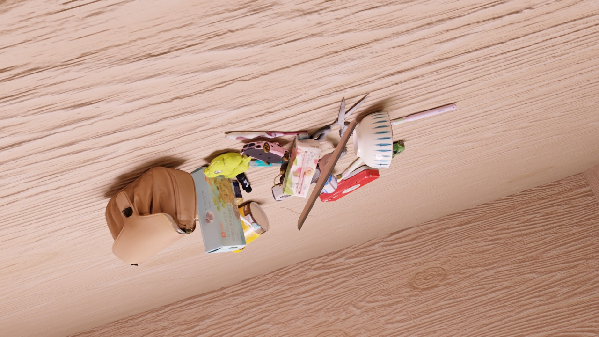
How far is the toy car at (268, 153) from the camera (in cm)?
84.9
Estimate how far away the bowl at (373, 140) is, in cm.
87.6
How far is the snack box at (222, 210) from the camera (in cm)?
88.4
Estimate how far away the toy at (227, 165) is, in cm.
86.4
